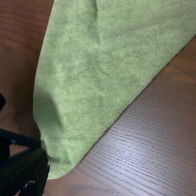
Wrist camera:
Query: Do I correct left or right to get aligned with the cloth at (111, 65)?
Result: left
Query: How far forward along the tool axis does the cloth at (111, 65) sit relative to the gripper's fingertips?
Result: 7.0 inches
Query: Gripper-frame vertical error to the cloth at (111, 65)?
Result: 0.3 inches up
